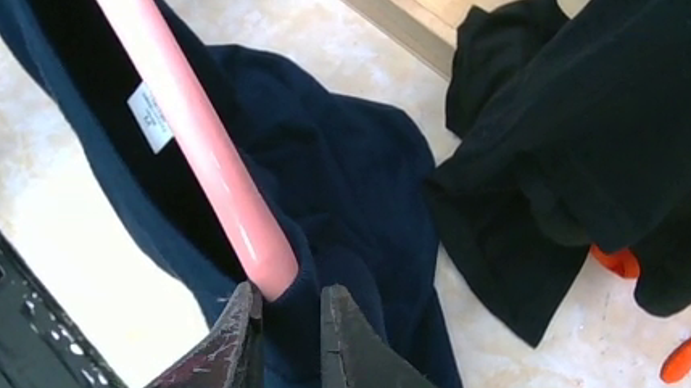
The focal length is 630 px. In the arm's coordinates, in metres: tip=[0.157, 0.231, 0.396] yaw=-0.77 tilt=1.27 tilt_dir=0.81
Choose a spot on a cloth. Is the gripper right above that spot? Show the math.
Cloth: at (661, 134)
Spot straight below the gripper: (299, 290)
Offset right in the image: about 0.140 m
Offset up in the image: about 0.083 m
Image right, in the arm's axes = (cos(yaw), sin(yaw)) = (cos(-0.77), sin(-0.77)) = (0.718, -0.696)
Image up, in the arm's axes = (-sin(yaw), cos(yaw)) = (0.696, 0.718)
Move = offset right * image right + offset up * image up = 0.140 * (0.718, -0.696) + 0.083 * (0.696, 0.718) = (0.158, -0.038) m
New position = tip + move = (0.157, 0.231) + (0.158, -0.038) = (0.315, 0.193) m
Length of the move = sqrt(0.158^2 + (-0.038)^2) = 0.163 m
Lined up (within 0.02 m)? 0.163 >= 0.02, so no
